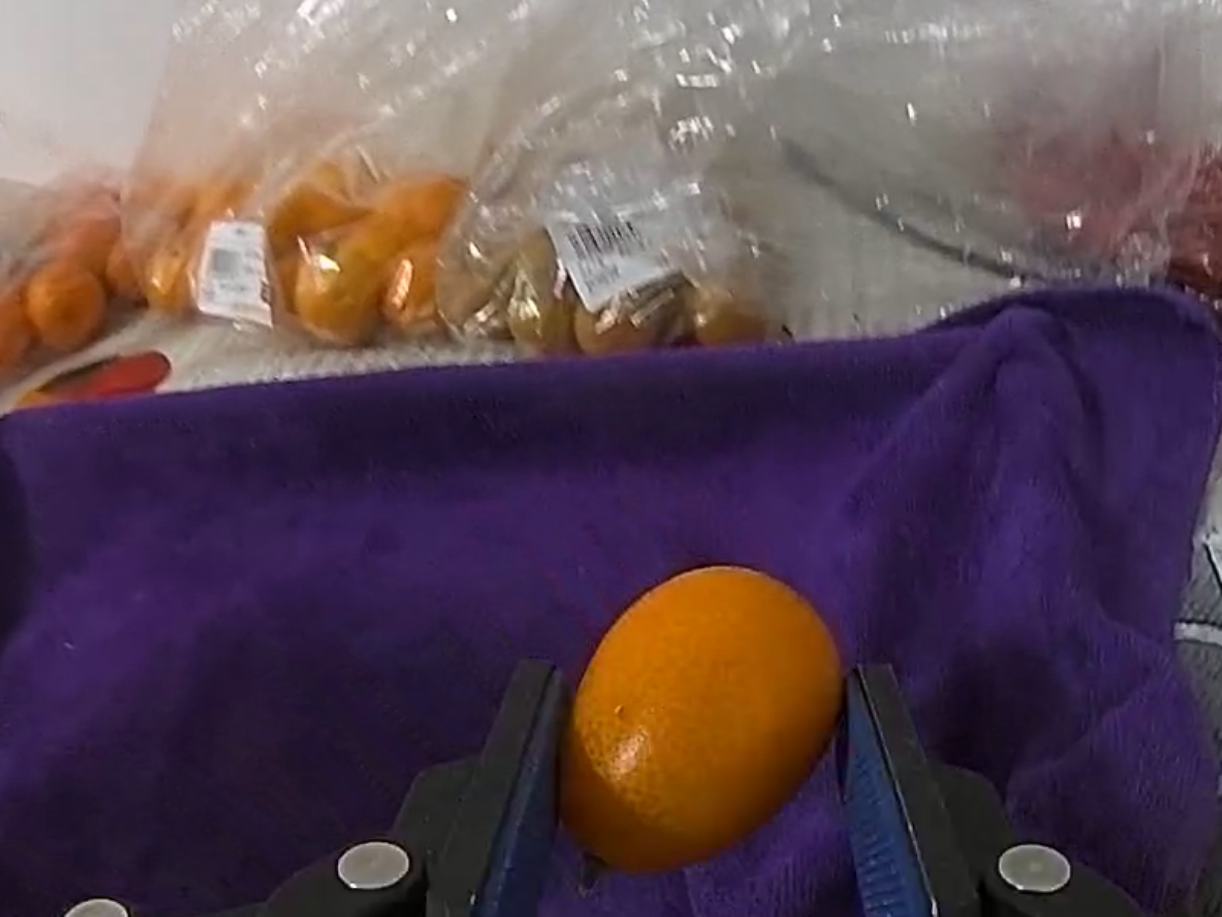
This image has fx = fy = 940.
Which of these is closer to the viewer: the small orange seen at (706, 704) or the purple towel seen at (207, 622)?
The small orange.
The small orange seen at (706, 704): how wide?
2.9 cm.
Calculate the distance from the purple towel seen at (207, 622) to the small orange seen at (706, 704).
18.4 cm.
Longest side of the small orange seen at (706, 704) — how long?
4.1 cm.
